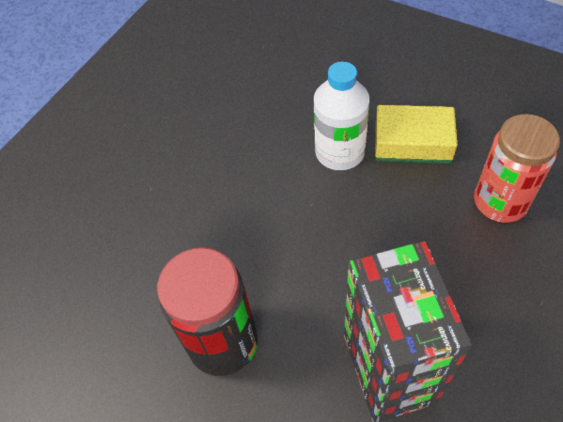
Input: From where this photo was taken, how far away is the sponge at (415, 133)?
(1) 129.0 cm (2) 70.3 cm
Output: (2) 70.3 cm
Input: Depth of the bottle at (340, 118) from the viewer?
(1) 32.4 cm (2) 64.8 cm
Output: (2) 64.8 cm
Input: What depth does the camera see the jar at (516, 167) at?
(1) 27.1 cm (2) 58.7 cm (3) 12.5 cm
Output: (2) 58.7 cm
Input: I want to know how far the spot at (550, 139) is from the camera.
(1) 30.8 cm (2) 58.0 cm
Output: (2) 58.0 cm
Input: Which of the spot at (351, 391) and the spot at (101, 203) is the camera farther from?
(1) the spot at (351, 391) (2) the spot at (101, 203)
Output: (2) the spot at (101, 203)
